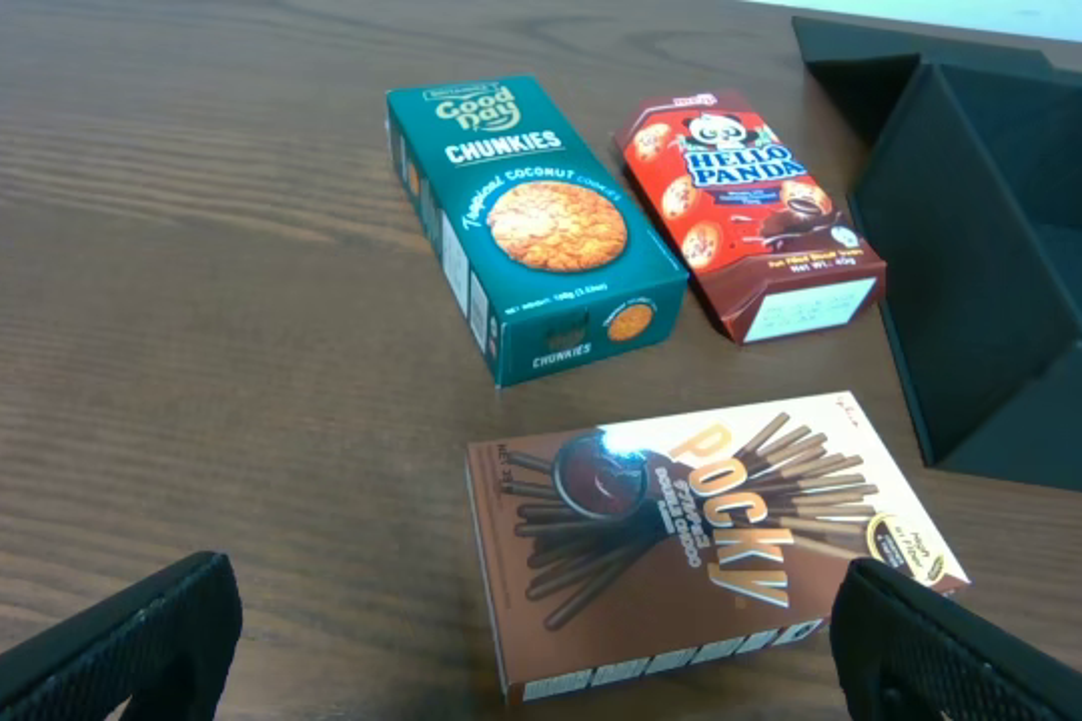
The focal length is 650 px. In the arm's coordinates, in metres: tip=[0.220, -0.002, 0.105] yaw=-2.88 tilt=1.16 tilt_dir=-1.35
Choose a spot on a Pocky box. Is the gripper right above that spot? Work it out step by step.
Pocky box: at (688, 533)
Going straight down, the gripper lands: below the image
Error right in the image: about 0.059 m
Error up in the image: about 0.055 m
Image right, in the arm's axes = (cos(yaw), sin(yaw)) = (cos(-2.88), sin(-2.88)) = (-0.966, -0.259)
Image up, in the arm's axes = (-sin(yaw), cos(yaw)) = (0.259, -0.966)
Move = error right * image right + error up * image up = 0.059 * (-0.966, -0.259) + 0.055 * (0.259, -0.966) = (-0.043, -0.068) m
New position = tip + move = (0.220, -0.002) + (-0.043, -0.068) = (0.177, -0.070) m
Length of the move = sqrt((-0.043)^2 + (-0.068)^2) = 0.080 m
Lined up (within 0.02 m)? 0.080 >= 0.02, so no
